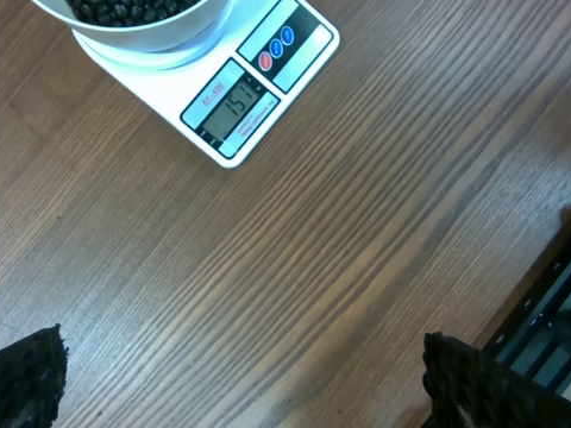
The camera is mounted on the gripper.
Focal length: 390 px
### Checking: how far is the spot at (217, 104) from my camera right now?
approx. 31.3 centimetres

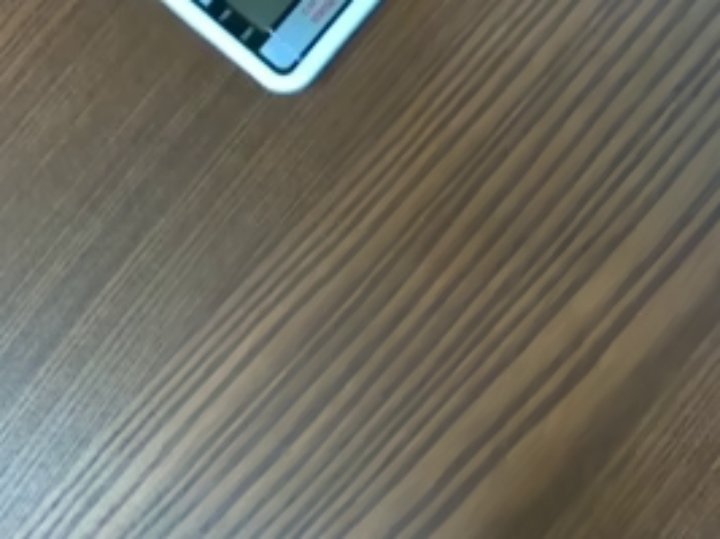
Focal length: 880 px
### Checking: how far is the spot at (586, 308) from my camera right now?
approx. 33.7 centimetres

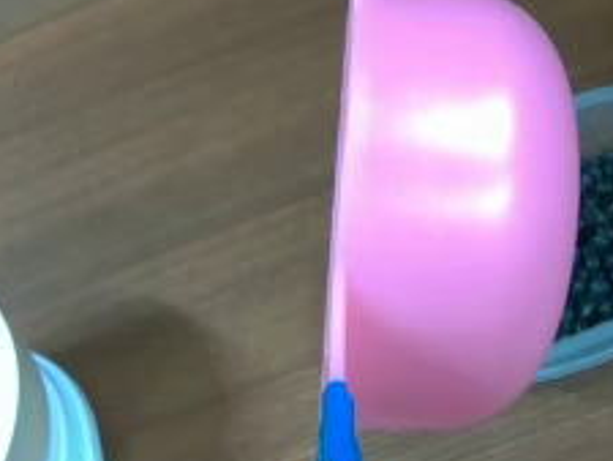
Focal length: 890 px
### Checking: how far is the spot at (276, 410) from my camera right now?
approx. 46.1 centimetres

